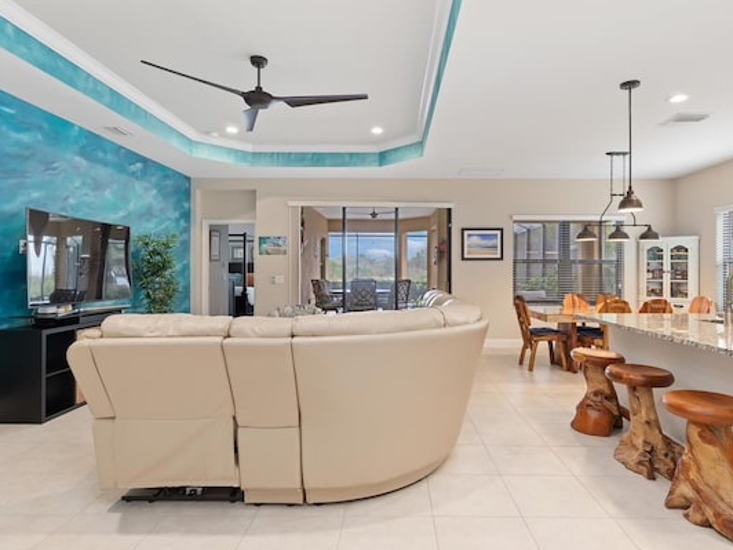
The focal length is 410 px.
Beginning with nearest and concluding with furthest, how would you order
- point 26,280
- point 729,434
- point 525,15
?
1. point 729,434
2. point 525,15
3. point 26,280

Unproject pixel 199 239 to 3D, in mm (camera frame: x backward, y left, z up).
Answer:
(-7034, 2740, 590)

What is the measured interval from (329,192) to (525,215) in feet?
10.7

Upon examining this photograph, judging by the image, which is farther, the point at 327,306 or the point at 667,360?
the point at 327,306

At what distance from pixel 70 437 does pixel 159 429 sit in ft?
5.67

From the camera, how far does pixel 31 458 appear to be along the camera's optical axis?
296 cm

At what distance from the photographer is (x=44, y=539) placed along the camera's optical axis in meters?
2.05

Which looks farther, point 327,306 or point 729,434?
point 327,306

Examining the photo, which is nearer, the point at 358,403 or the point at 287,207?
the point at 358,403

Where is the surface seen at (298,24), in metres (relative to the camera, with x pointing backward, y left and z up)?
(-3.14, 0.50, 1.88)

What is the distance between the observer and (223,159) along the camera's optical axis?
19.7 ft

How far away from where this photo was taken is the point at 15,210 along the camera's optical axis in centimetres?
398

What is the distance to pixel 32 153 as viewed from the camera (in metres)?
4.14

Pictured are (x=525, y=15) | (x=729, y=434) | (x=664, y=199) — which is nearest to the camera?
(x=729, y=434)

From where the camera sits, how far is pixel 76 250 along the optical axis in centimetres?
430

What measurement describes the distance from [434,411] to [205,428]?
1.20 meters

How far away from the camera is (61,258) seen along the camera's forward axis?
4.11m

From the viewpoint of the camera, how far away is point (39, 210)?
404cm

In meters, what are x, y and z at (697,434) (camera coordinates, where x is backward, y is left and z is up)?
(-1.95, -1.66, -0.80)

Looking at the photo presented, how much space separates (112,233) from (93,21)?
2303 millimetres

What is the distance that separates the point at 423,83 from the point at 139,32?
2398 millimetres

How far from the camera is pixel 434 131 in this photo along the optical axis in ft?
14.7

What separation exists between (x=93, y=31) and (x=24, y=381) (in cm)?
292
